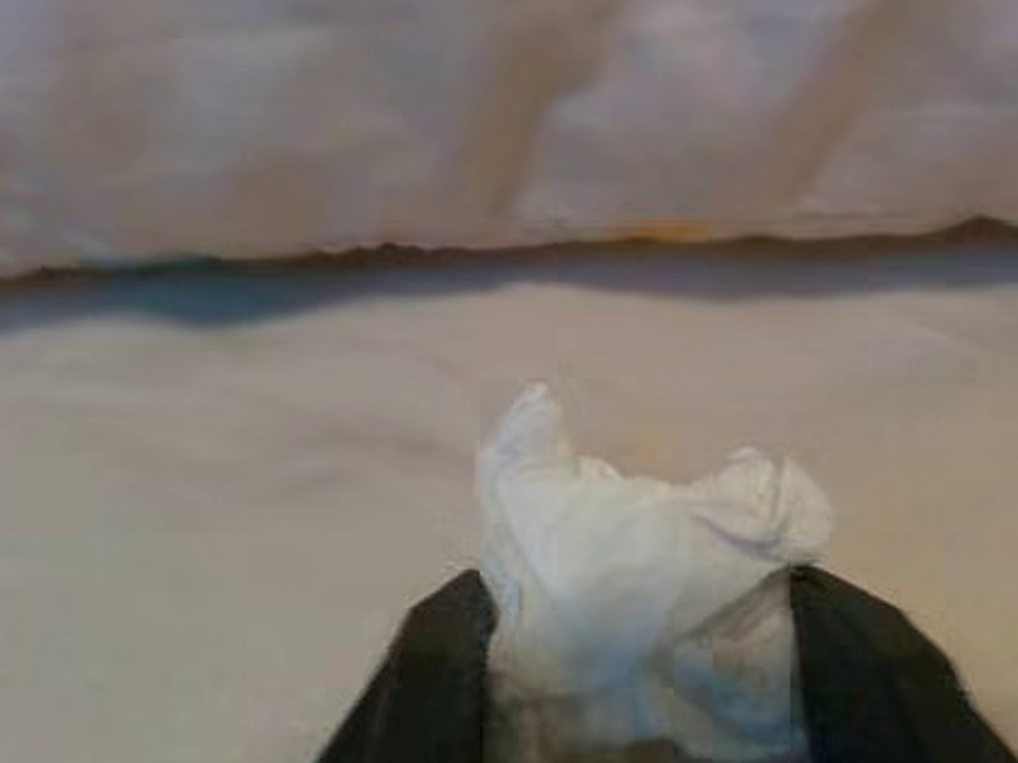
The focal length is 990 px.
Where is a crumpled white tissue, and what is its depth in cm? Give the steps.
Pixel: (638, 546)
Opposite edges: (489, 589), (787, 580)
Size in the image = sqrt((787 - 489)^2 + (589 - 580)^2) = 298 px
Real size ≈ 2.9 cm
Depth = focal length * real size / size in the image = 990 * 2.9 / 298 = 9.6 cm
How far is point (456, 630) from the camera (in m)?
0.087
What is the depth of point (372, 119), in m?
0.130
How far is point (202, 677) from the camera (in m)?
0.113
